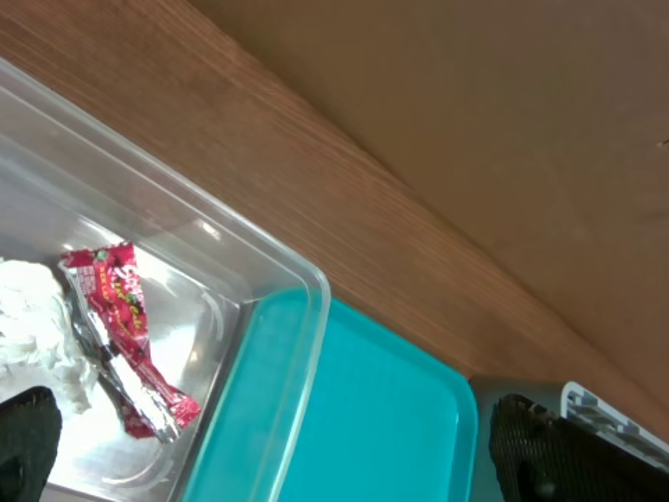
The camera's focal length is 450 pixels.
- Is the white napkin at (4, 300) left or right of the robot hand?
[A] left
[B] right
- A
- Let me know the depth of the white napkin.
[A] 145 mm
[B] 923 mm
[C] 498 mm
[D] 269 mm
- D
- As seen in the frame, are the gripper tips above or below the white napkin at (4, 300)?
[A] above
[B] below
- B
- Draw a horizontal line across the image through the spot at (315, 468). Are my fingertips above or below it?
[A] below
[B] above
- B
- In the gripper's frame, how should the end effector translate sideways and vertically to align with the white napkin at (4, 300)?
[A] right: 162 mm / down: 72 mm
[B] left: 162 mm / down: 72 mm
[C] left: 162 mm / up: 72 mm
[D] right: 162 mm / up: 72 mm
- B
